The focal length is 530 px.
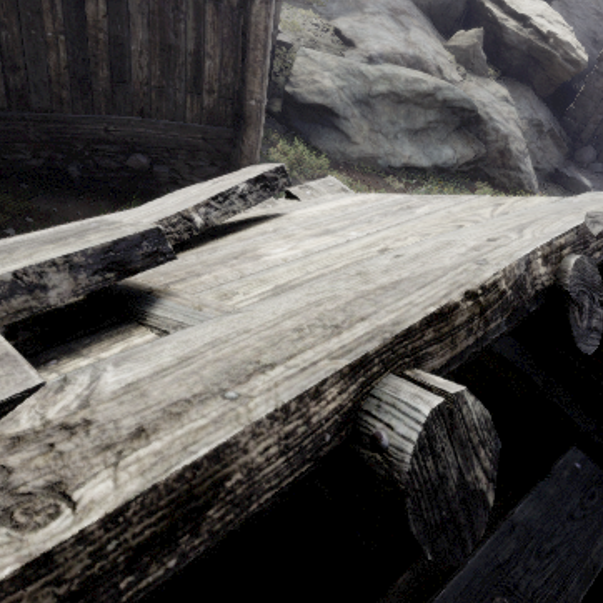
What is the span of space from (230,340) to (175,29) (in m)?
7.44

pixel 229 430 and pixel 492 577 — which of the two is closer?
pixel 229 430

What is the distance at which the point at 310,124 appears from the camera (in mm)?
13149

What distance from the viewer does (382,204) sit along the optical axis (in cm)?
292

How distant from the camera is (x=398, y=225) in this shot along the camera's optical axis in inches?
90.8

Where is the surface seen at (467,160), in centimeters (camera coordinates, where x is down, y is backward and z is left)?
(-411, -1533, -492)

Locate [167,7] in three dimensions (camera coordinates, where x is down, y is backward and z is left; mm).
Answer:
(-3746, -7179, 1666)

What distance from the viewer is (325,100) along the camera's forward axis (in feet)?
41.5

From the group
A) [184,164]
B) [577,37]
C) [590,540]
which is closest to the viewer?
[590,540]

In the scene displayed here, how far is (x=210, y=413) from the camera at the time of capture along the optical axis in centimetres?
80

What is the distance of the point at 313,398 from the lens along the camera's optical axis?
0.84 meters

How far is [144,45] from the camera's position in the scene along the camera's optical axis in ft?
24.2

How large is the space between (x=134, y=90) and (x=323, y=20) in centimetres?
1111

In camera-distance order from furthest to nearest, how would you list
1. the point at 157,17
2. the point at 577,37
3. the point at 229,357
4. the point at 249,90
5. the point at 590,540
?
the point at 577,37 > the point at 249,90 > the point at 157,17 > the point at 590,540 > the point at 229,357

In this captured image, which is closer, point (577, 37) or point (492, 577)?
point (492, 577)

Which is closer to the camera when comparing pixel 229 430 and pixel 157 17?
pixel 229 430

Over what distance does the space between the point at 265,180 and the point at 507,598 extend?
222cm

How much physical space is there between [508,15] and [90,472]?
74.9 feet

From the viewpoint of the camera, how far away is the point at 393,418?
33.7 inches

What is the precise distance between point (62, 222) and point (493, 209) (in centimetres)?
688

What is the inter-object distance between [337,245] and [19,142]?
7.03 m

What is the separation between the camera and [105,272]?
1517 millimetres

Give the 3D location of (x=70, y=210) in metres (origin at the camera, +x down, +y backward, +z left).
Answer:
(-1.26, -7.95, 3.19)
